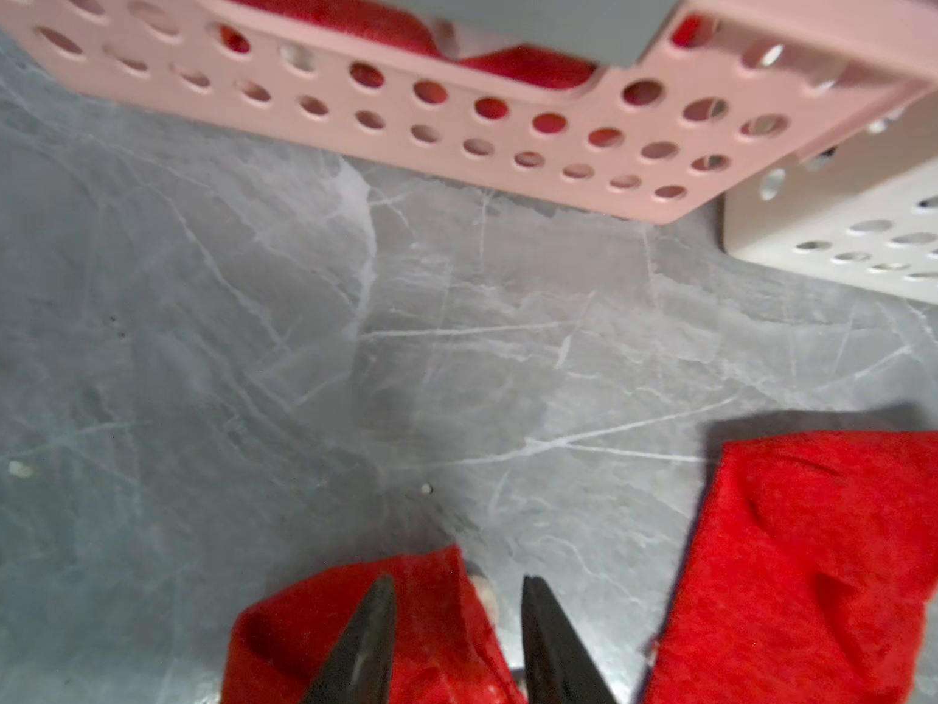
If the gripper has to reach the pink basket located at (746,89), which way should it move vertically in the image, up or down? up
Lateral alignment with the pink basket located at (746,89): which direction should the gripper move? right
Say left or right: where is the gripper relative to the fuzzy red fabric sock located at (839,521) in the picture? left
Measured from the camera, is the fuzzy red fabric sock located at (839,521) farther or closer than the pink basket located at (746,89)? farther
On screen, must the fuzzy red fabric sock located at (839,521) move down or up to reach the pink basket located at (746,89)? up
